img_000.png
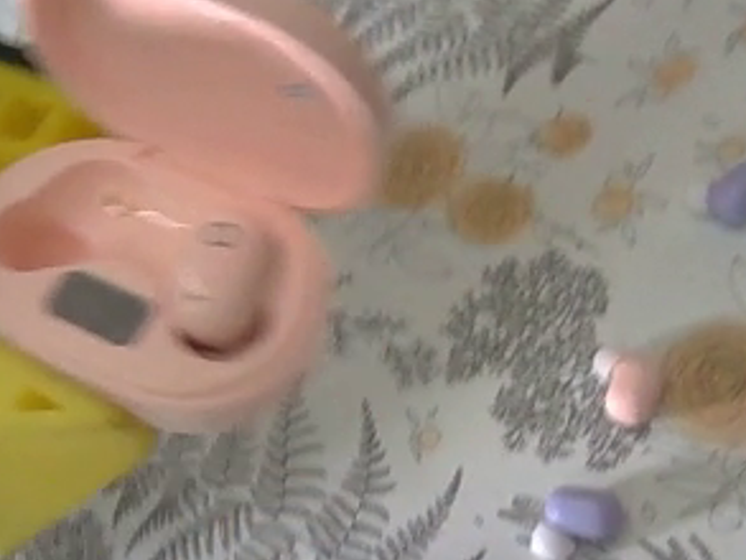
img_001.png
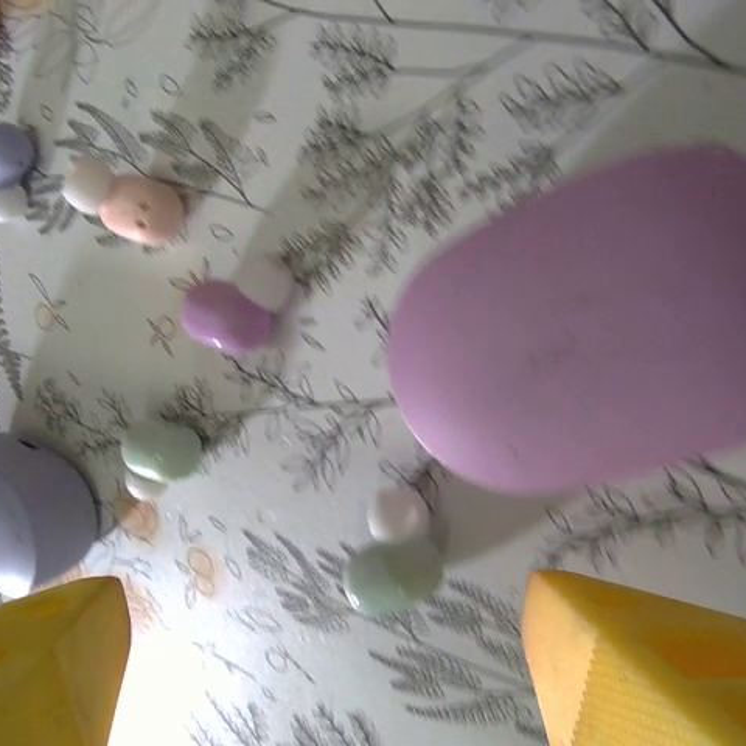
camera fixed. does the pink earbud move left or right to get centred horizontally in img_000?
Right.
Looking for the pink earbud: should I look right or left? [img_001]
Left.
